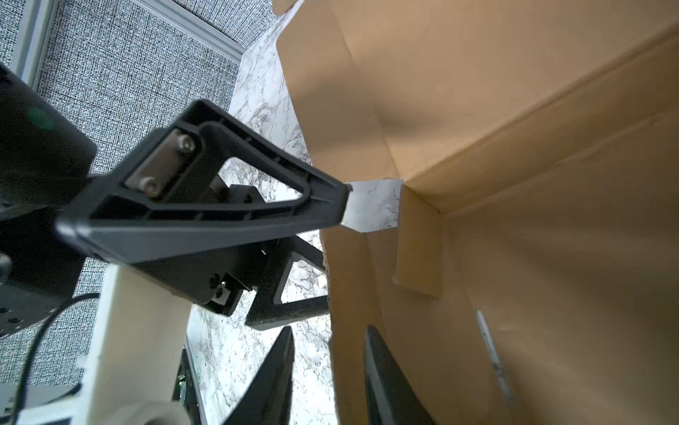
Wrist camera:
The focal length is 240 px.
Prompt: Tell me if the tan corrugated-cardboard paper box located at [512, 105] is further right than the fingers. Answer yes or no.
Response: Yes

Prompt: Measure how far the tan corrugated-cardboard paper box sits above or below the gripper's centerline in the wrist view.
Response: Up: 8 centimetres

